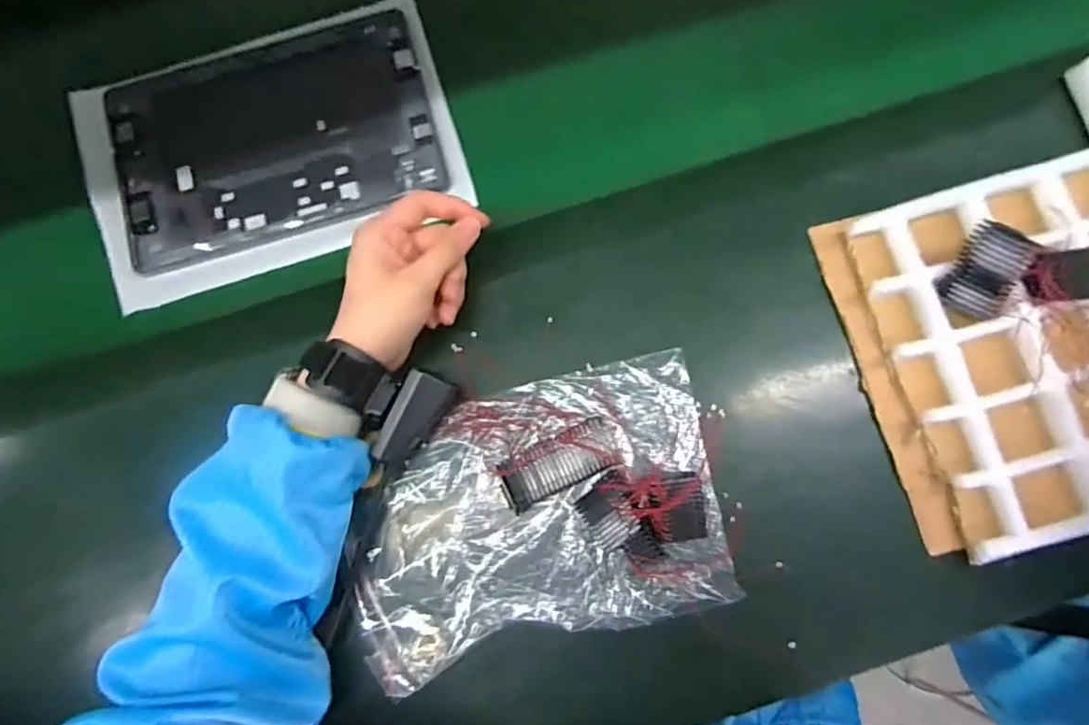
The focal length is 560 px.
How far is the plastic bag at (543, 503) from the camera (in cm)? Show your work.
Edges: (349, 614), (720, 505)
True size ≈ 27.2 cm
Size in the image = √((720 − 349)² + (614 − 505)²) = 387 px
Depth = focal length × true size ÷ size in the image = 560 × 27.2 ÷ 387 = 39.4 cm
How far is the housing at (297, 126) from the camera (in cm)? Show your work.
Edges: (119, 191), (428, 99)
True size ≈ 25.9 cm
Size in the image = √((428 − 119)² + (191 − 99)²) = 322 px
Depth = focal length × true size ÷ size in the image = 560 × 25.9 ÷ 322 = 45.0 cm
